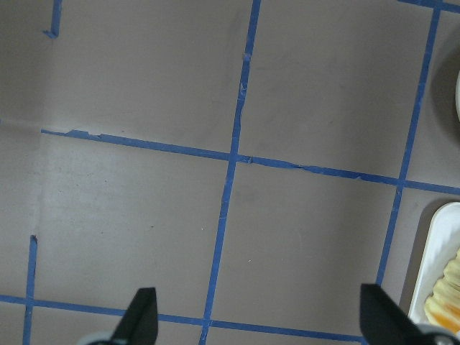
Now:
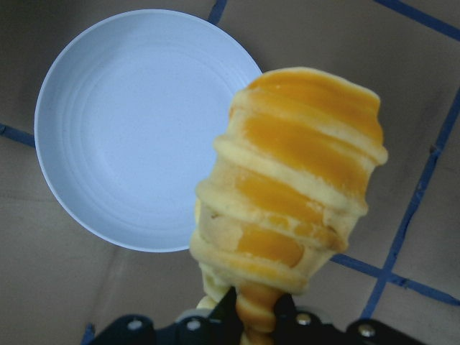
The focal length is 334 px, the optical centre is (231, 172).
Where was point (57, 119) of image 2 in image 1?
out of view
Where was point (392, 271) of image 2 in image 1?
[238, 153]
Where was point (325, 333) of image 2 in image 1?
on the gripper
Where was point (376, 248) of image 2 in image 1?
[221, 139]
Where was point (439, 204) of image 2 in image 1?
[259, 96]
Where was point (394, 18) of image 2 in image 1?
out of view
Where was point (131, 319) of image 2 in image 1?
on the gripper
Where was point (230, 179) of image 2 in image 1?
out of view
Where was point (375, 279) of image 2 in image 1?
[227, 162]
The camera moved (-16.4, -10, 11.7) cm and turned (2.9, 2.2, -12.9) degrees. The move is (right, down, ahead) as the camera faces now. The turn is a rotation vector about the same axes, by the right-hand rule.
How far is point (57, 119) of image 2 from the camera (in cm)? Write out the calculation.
Match in image 1: out of view, so can't triangulate
Depth by eye ≈ 28.3 cm
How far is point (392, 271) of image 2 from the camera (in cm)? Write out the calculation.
Match in image 1: (238, 153)
Lens distortion: small
Without the rotation = (238, 153) rotated by (-2.9, -2.2, 12.9) degrees = (227, 170)
Shift in x = 227 - 392 = -165 px
Pixels from centre = 227 - 231 = -4 px
Depth = (focal length · move right - pixels from centre · move ahead) / shift = (334 · (-16.4) - (-4) · 11.7) / (-165) = (-5477.6 - (-46.8)) / (-165) = -5430.8 / (-165) = 32.9 cm
